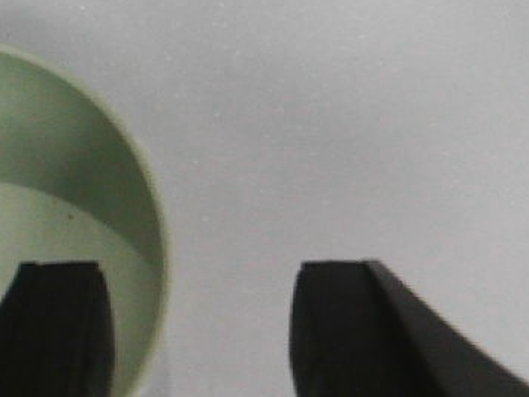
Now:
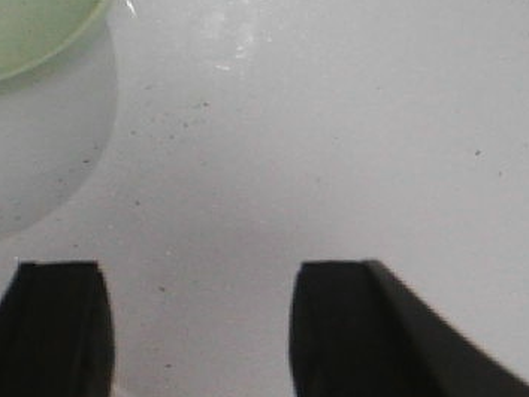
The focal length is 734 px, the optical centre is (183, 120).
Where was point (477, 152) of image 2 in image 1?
out of view
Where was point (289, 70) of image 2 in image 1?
hidden
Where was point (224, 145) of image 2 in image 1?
out of view
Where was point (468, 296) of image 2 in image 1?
out of view
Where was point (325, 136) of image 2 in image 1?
out of view
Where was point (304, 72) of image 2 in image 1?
hidden
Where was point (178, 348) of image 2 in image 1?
out of view
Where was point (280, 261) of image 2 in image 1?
out of view
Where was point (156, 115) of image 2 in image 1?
out of view
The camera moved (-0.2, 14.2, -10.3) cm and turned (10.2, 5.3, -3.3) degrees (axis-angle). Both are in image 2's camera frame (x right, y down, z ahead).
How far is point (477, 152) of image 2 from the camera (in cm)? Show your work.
In image 1: out of view, so can't triangulate
Depth ~ 32.1 cm
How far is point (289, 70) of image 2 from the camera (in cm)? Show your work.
In image 1: hidden, so can't triangulate
Depth ~ 33.1 cm
